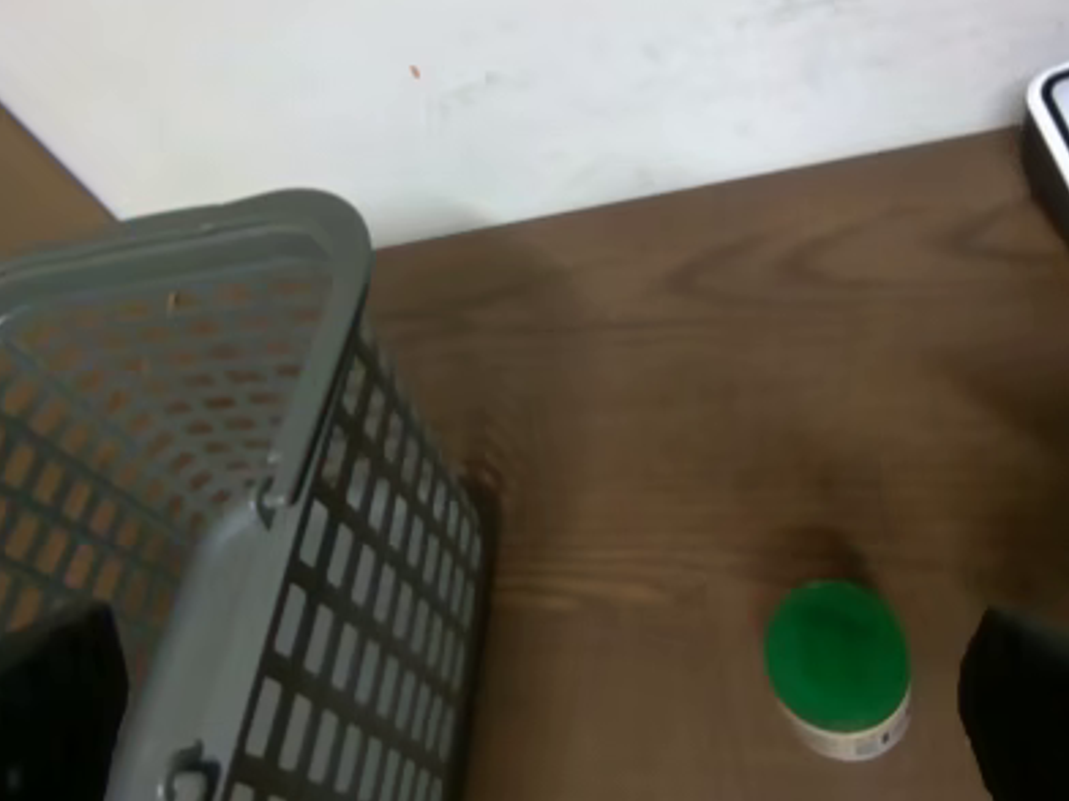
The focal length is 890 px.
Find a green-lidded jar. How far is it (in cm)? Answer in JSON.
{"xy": [835, 638], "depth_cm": 41.4}
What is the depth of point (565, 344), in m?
0.685
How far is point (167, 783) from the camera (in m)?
0.264
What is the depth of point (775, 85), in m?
0.656
